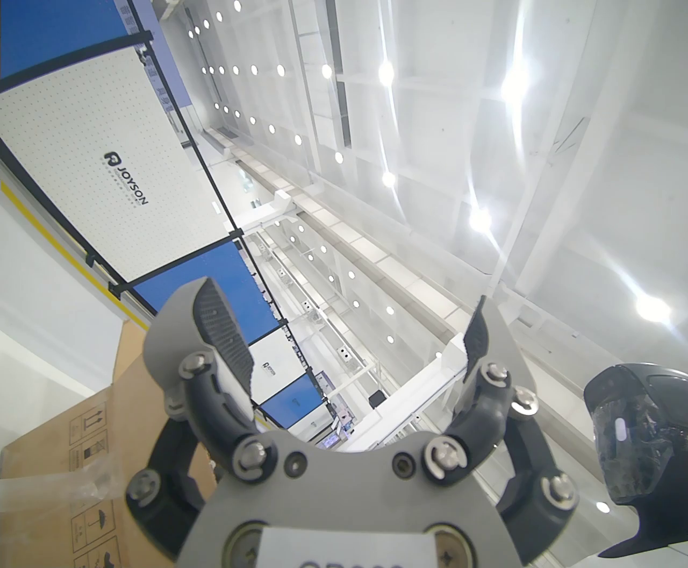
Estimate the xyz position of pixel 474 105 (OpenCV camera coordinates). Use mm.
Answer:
(1962, -2847, 3958)

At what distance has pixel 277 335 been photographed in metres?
3.57

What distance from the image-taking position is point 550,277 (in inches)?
173.58

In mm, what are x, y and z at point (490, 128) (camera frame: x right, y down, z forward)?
(2215, -2482, 3982)

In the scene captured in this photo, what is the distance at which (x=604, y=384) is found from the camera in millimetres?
442

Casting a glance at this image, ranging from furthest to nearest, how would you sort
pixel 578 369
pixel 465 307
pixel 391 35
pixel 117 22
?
1. pixel 465 307
2. pixel 578 369
3. pixel 391 35
4. pixel 117 22

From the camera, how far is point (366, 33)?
4.56m

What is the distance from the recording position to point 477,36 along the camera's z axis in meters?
3.37

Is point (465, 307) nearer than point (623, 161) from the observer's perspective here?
No

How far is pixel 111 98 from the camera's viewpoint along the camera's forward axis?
1.50m

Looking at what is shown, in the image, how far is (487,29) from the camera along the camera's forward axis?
322.5cm

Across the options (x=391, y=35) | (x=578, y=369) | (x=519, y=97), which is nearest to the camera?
(x=519, y=97)

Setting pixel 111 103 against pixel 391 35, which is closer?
pixel 111 103

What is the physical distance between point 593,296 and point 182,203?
18.850 feet

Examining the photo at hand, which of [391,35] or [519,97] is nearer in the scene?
[519,97]

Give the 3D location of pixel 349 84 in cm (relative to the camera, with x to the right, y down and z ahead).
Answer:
(-5.7, -442.4, 552.7)

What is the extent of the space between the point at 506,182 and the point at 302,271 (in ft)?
24.75

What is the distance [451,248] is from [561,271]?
2216 mm

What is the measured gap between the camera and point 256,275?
9.592 feet

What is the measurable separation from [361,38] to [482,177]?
3536 mm

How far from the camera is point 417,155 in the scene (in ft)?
17.25

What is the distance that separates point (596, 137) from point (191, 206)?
455.0 centimetres

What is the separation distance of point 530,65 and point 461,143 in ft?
4.80
